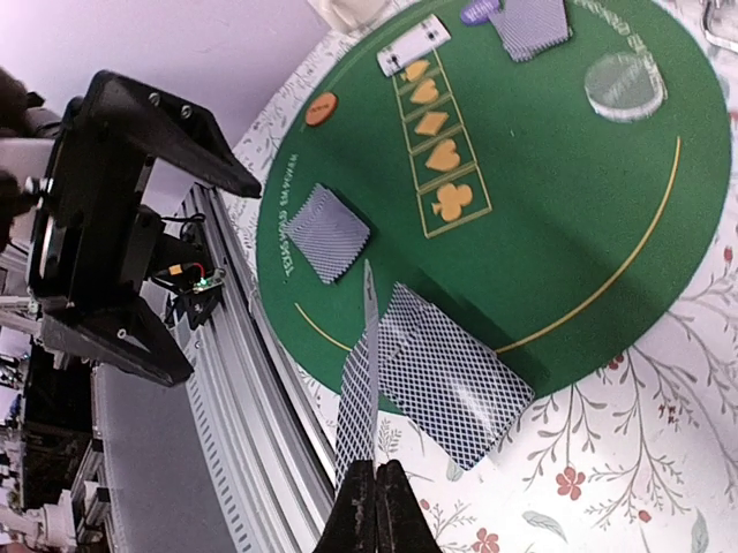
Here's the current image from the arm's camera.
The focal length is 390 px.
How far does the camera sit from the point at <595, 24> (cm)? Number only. 25.2
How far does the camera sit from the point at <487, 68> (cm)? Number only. 31.3
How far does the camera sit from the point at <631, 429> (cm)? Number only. 16.7
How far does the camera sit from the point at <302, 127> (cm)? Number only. 47.6
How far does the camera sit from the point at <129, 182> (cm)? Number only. 17.4
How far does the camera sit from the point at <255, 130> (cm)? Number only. 57.5
